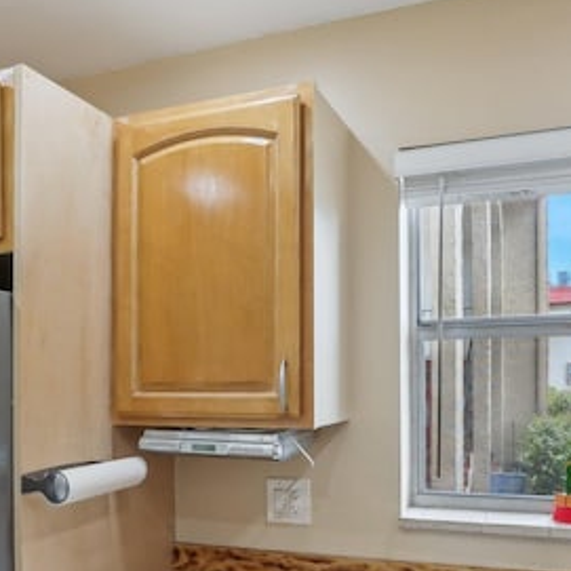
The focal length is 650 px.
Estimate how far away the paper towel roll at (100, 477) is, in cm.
142.2
